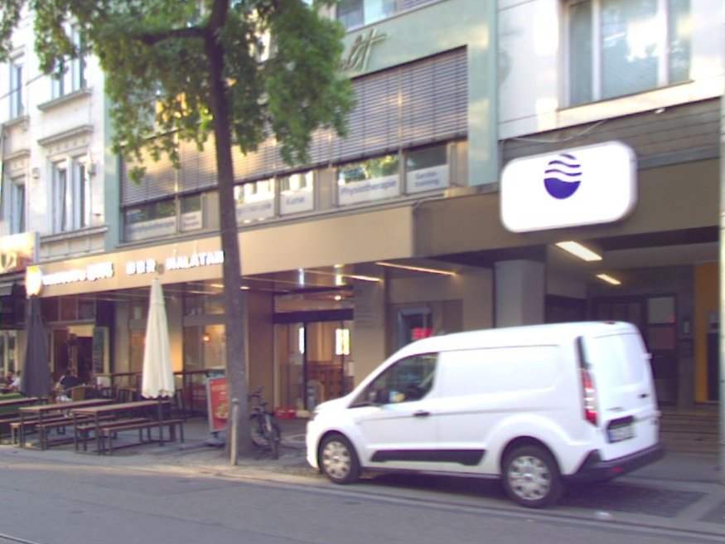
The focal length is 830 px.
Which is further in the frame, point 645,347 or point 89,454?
point 89,454

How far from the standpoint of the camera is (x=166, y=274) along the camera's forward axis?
16.6 metres

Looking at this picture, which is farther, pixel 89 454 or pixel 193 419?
pixel 193 419

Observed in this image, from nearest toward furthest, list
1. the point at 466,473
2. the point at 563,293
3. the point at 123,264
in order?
the point at 466,473, the point at 563,293, the point at 123,264

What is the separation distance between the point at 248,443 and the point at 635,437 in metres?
6.33

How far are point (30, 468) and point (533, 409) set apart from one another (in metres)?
7.73

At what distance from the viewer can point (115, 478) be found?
10.6 meters

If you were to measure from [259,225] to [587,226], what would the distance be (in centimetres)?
874

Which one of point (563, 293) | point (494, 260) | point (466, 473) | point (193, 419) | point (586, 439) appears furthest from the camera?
point (193, 419)

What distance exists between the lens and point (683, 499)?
27.8 ft

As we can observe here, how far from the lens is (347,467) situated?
989 cm

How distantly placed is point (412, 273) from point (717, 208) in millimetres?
6647

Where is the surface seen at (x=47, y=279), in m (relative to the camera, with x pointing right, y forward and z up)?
(-7.45, 19.33, -0.19)

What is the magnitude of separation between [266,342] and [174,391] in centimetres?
521

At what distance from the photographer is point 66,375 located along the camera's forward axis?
2066cm

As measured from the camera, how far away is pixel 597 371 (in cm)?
813

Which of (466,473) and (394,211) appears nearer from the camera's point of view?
(466,473)

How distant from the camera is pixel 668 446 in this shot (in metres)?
8.78

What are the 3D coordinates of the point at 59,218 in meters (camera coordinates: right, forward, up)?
(-8.89, 24.11, 1.50)

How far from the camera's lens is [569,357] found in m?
8.23

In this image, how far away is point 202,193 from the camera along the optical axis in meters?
19.8

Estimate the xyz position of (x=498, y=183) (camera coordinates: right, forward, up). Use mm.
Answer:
(2009, 12557, 1262)

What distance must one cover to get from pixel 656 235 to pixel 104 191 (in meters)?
15.0
